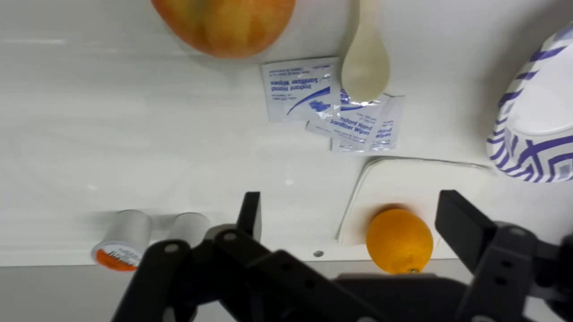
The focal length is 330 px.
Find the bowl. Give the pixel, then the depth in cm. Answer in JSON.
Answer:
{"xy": [532, 156], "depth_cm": 28.4}

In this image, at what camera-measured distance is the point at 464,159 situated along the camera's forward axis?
0.304 meters

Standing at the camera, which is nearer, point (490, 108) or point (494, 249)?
point (494, 249)

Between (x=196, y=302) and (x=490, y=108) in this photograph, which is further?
(x=490, y=108)

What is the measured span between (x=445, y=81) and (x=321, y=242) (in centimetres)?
21.0

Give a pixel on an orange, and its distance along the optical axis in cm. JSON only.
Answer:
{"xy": [399, 241], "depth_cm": 30.4}

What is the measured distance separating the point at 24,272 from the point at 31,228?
8.2 cm

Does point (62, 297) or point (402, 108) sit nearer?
point (402, 108)

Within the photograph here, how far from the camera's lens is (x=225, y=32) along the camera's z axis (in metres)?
0.159

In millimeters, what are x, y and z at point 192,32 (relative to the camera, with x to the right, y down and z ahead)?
(-48, -65, 165)

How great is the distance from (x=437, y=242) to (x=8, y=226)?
1.506 feet

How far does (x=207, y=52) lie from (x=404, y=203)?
245 mm

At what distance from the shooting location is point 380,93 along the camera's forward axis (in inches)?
9.58

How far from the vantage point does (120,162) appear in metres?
0.285

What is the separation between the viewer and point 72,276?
380mm

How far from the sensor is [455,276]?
0.389 meters

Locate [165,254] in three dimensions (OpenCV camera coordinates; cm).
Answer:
(-3.9, 2.9, 10.3)

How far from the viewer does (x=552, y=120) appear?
281mm

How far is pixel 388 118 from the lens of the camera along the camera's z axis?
0.880ft
